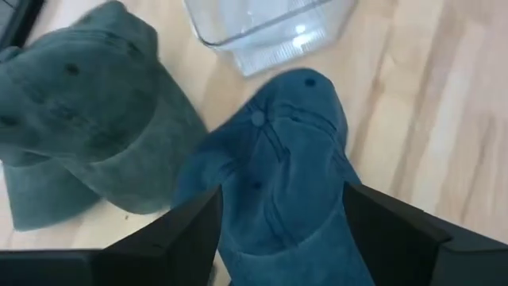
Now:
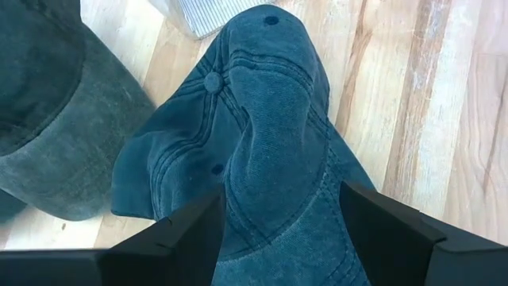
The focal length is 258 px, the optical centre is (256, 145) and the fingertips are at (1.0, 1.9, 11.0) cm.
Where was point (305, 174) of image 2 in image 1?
[327, 198]
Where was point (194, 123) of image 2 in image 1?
[240, 148]
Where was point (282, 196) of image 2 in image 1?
[310, 212]
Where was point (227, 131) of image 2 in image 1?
[265, 156]
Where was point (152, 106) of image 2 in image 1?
[204, 128]
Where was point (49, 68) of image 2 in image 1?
[140, 102]
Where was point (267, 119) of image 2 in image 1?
[303, 159]
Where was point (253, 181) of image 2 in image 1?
[290, 201]
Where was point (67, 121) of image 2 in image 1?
[146, 138]
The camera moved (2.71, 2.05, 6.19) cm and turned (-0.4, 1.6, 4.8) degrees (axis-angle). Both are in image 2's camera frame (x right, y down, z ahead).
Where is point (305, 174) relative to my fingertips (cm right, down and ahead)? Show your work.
In image 1: (327, 198)
Lens distortion: small
With the camera's turn undone = (327, 198) rotated by (0.4, -1.6, -4.8) degrees = (323, 190)
Disparity in x = 323 - 305 = 18 px
Pixels from centre = 323 - 256 = 67 px
Depth = (focal length * move right - pixels from centre * move ahead) / disparity = (258 * 2.71 - 67 * 6.19) / 18 = (699.18 - 414.73) / 18 = 284.45 / 18 = 15.8 cm
Right of the camera = (x - centre x) * depth / focal length = (305 - 256) * 15.8 / 258 = 3.0 cm
Down from the camera = (y - centre y) * depth / focal length = (174 - 145) * 15.8 / 258 = 1.8 cm
Offset = (right, down, depth) - fingertips = (3.0, 1.8, 15.8) - (1.0, 1.9, 11.0) = (2.0, -0.1, 4.8) cm
Between the fingers? no
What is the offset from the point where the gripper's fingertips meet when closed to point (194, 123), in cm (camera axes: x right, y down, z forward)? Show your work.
In image 1: (240, 148)
Lens distortion: small
With the camera's turn undone = (240, 148) rotated by (0.4, -1.6, -4.8) degrees = (233, 148)
Disparity in x = 233 - 194 = 39 px
Pixels from centre = 233 - 256 = -23 px
Depth = (focal length * move right - pixels from centre * move ahead) / disparity = (258 * 2.71 - (-23) * 6.19) / 39 = (699.18 - (-142.37)) / 39 = 841.55 / 39 = 21.6 cm
Right of the camera = (x - centre x) * depth / focal length = (194 - 256) * 21.6 / 258 = -5.2 cm
Down from the camera = (y - centre y) * depth / focal length = (123 - 145) * 21.6 / 258 = -1.8 cm
Offset = (right, down, depth) - fingertips = (-5.2, -1.8, 21.6) - (1.0, 1.9, 11.0) = (-6.2, -3.7, 10.6) cm
Between the fingers? no
